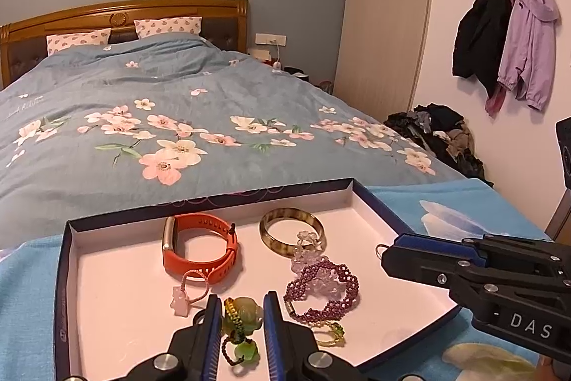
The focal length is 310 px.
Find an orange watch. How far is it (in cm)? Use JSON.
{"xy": [213, 272], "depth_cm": 22.4}
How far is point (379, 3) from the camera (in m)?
1.65
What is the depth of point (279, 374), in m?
0.08
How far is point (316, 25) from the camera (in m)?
2.08
